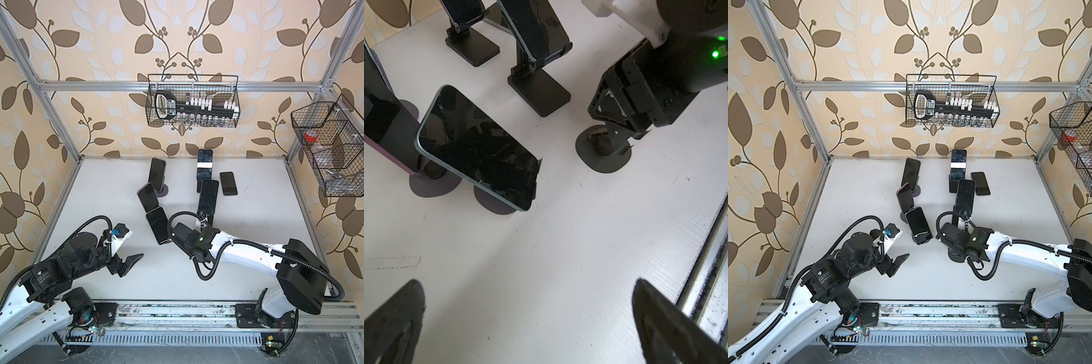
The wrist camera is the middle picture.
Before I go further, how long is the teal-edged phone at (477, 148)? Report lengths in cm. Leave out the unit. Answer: 14.9
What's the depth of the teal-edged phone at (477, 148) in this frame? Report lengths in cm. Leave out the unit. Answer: 22.3
